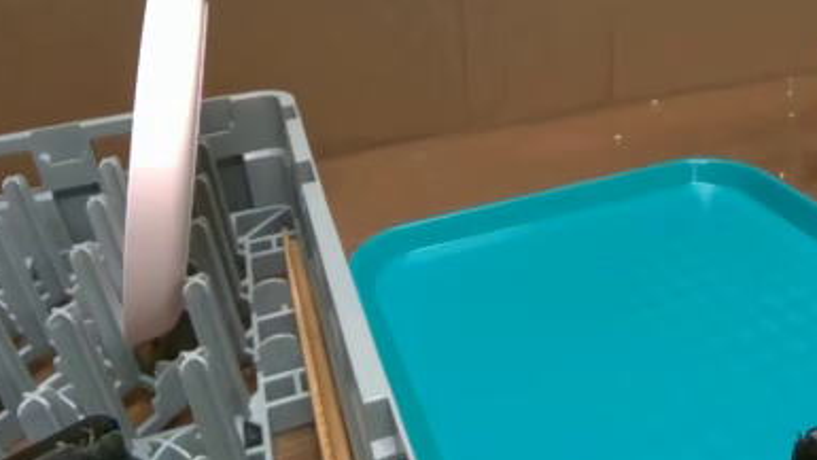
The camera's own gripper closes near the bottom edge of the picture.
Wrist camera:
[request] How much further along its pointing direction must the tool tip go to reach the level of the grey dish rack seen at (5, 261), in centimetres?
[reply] 23.6 cm
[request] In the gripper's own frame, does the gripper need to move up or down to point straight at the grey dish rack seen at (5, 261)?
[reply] Down
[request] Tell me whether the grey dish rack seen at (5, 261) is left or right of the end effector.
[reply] Left
